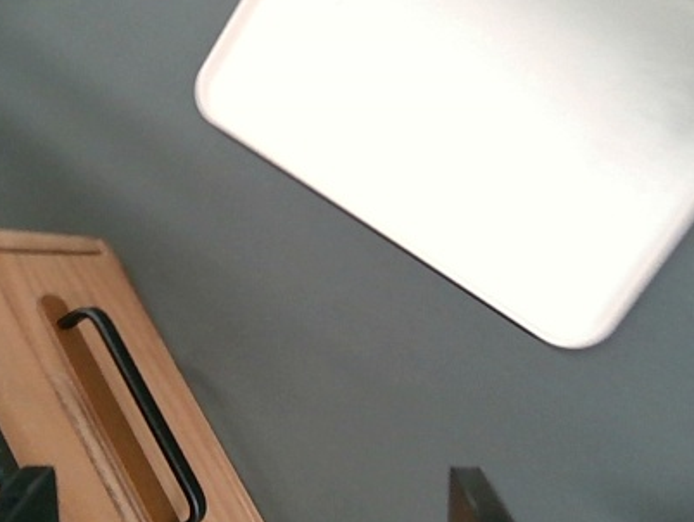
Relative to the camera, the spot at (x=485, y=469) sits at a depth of 52.6 cm.
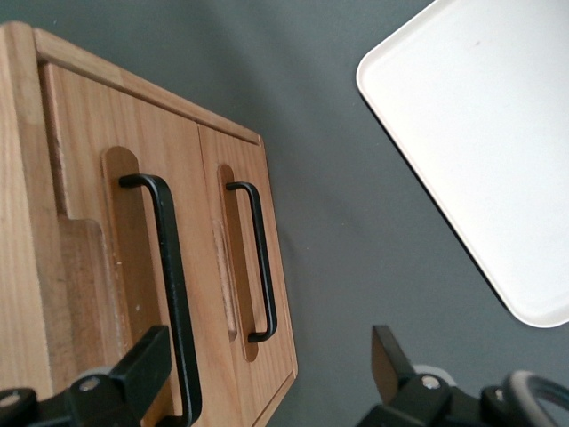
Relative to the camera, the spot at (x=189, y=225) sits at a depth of 29.5 cm.
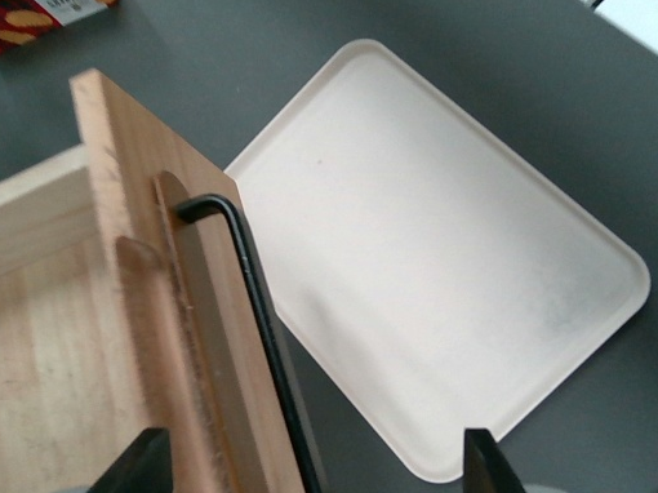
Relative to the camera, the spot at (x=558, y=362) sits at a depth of 42.1 cm.
